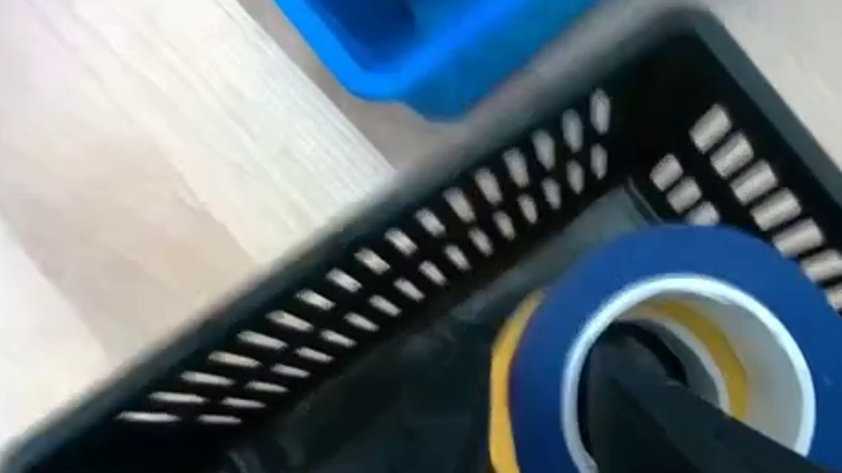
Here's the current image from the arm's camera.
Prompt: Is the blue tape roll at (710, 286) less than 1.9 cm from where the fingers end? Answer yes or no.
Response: No

